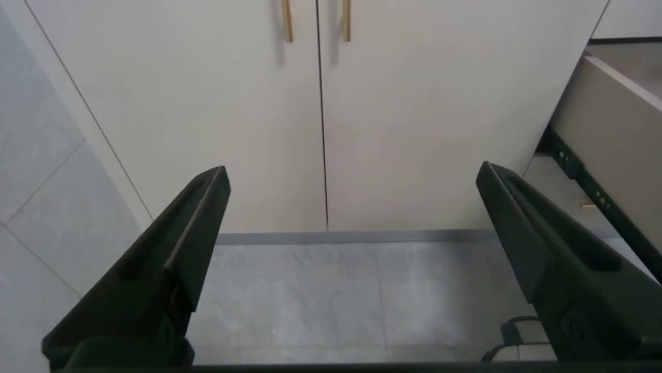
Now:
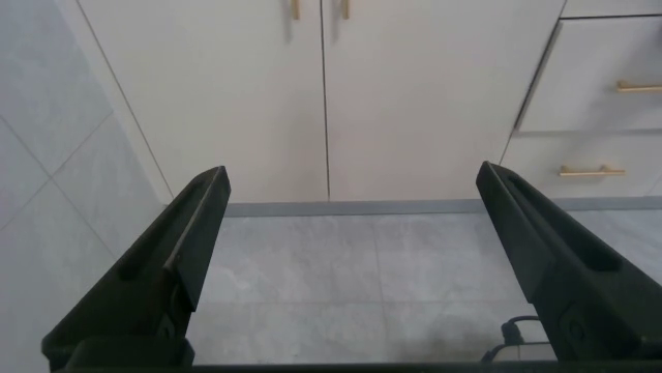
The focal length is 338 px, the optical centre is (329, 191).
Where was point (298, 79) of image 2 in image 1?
[292, 105]
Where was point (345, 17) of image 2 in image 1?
[346, 39]
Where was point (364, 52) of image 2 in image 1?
[367, 75]
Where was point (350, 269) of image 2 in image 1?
[350, 306]
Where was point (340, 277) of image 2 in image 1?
[340, 315]
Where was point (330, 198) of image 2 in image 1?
[329, 228]
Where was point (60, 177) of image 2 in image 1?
[17, 224]
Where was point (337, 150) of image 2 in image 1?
[336, 179]
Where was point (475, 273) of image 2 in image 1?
[487, 309]
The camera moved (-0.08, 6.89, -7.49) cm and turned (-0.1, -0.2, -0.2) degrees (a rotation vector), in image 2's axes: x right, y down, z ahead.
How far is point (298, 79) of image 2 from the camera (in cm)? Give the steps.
In image 1: (292, 105)
Lens distortion: small
With the camera's turn undone = (292, 105) rotated by (0.1, 0.2, 0.2) degrees = (293, 104)
Parallax in y = 104 - 79 = 25 px
Pixels from centre = 104 - 191 = -87 px
Depth = (focal length * move down - pixels from centre * move ahead) / parallax = (338 * 6.89 - (-87) * (-7.49)) / 25 = (2328.82 - 651.63) / 25 = 1677.19 / 25 = 67.1 cm
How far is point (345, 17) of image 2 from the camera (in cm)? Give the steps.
In image 1: (346, 39)
Lens distortion: small
With the camera's turn undone = (346, 39) rotated by (0.1, 0.2, 0.2) degrees = (348, 38)
Parallax in y = 38 - 17 = 21 px
Pixels from centre = 38 - 191 = -153 px
Depth = (focal length * move down - pixels from centre * move ahead) / parallax = (338 * 6.89 - (-153) * (-7.49)) / 21 = (2328.82 - 1145.97) / 21 = 1182.85 / 21 = 56.3 cm
